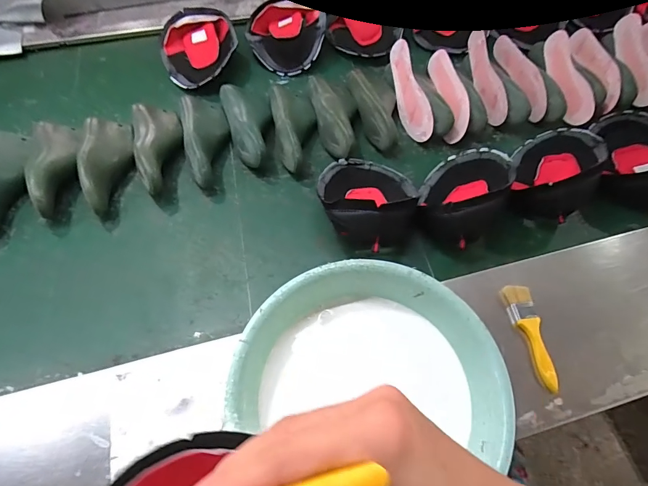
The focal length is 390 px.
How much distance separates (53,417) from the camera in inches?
20.39

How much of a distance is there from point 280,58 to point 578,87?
0.648 m

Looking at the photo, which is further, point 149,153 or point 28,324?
point 149,153

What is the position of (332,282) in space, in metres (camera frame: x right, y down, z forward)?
(0.012, 0.052, 0.508)

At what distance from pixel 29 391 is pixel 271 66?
758 millimetres

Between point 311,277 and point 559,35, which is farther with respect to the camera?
point 559,35

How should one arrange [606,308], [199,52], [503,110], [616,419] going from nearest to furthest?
[606,308] < [503,110] < [199,52] < [616,419]

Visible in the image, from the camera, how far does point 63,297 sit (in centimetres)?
61.9

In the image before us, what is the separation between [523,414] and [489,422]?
0.434 feet

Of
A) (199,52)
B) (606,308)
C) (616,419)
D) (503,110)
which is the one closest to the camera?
(606,308)

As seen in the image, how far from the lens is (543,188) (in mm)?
657

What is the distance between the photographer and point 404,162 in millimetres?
772

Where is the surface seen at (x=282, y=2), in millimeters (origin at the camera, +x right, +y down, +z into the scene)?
(-97, -574, 932)

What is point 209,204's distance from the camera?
716 millimetres

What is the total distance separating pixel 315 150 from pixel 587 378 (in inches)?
23.53

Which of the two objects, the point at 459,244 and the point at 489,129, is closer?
the point at 459,244

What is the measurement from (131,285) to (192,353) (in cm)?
16.1

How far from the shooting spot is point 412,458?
15.4 cm

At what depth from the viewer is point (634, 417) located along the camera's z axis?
42.64 inches

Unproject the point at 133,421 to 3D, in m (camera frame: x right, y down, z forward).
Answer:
(-0.247, 0.232, 0.518)

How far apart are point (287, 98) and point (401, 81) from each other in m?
0.239

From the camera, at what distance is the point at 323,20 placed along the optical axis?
86.6 cm

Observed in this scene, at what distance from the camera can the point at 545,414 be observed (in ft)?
1.709
